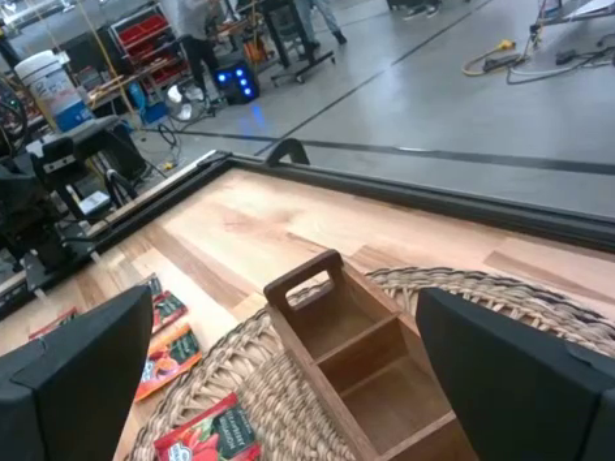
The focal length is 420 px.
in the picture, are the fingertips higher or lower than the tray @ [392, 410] higher
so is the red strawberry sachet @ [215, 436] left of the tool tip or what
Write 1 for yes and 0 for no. 1
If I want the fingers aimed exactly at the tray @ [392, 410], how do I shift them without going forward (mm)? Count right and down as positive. 84, 148
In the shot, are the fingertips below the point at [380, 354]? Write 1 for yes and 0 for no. 0
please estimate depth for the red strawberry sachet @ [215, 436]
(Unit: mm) 325
